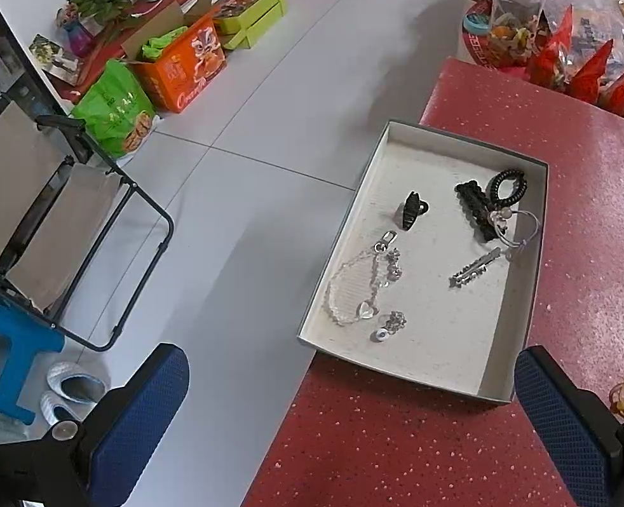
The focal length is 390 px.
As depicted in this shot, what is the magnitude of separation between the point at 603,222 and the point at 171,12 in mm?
1581

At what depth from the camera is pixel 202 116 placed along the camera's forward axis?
4.535 feet

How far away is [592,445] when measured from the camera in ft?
0.197

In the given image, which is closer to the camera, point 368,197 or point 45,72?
point 368,197

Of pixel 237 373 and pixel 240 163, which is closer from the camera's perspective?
pixel 237 373

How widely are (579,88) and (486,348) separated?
63.4 cm

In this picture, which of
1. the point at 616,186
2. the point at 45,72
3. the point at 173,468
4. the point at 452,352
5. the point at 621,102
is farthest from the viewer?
the point at 45,72

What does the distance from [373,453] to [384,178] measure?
309mm

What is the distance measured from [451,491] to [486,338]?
0.515ft

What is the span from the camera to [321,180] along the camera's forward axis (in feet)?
3.825

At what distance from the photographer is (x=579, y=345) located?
33.8cm

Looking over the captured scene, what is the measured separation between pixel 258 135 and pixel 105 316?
2.545 ft

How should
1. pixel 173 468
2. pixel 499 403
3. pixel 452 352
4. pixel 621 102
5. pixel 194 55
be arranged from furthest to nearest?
pixel 194 55 > pixel 173 468 > pixel 621 102 > pixel 452 352 > pixel 499 403

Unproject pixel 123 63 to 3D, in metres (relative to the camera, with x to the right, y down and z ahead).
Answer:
(-0.716, -0.685, 1.212)

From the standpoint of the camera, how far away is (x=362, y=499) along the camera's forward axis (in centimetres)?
31.3

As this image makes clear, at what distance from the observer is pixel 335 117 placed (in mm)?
1278

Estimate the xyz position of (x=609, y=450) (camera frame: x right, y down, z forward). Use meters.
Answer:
(0.059, 0.042, 0.055)

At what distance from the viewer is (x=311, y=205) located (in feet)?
3.699

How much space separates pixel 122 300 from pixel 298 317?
21.72 inches

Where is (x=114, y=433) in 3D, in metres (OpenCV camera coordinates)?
(-0.044, 0.040, 0.072)

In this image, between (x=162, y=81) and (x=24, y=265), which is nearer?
(x=24, y=265)

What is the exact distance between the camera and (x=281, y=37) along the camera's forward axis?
5.124ft

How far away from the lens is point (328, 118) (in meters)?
1.282
